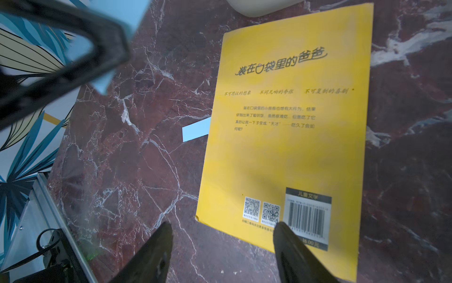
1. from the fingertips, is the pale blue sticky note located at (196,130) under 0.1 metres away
No.
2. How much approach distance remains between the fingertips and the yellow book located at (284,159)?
~0.059 metres.
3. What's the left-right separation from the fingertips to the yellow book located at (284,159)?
Right by 0.056 metres.
